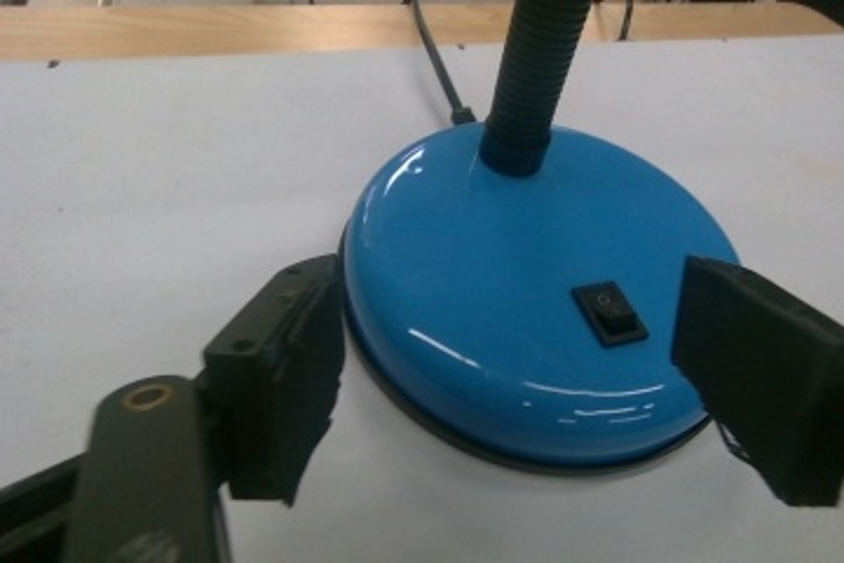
Physically, the little black rocker switch is about 20 mm in length.
The depth of the little black rocker switch is 145 mm.
